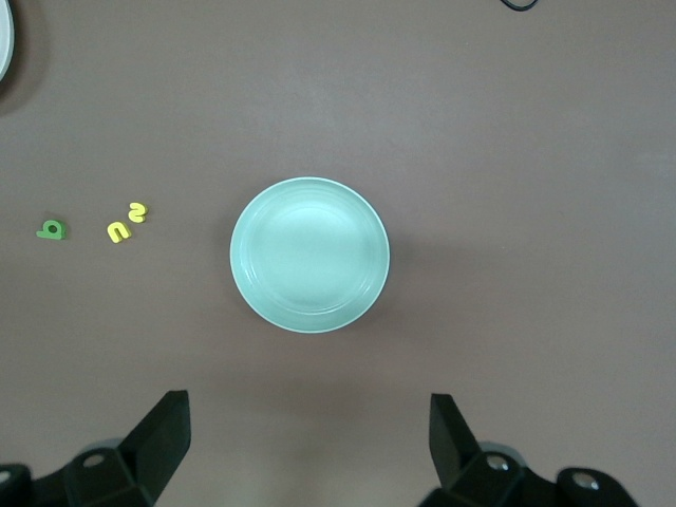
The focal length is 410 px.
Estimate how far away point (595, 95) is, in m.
0.494
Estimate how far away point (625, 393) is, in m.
0.572
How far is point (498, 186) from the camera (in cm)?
51.6
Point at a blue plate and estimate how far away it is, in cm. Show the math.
Pixel: (308, 245)
Opposite edges: (230, 255), (389, 255)
Apparent size = 389 - 230 = 159 px
Physical size: about 19.8 cm
Depth = focal length * physical size / apparent size = 410 * 19.8 / 159 = 51.1 cm
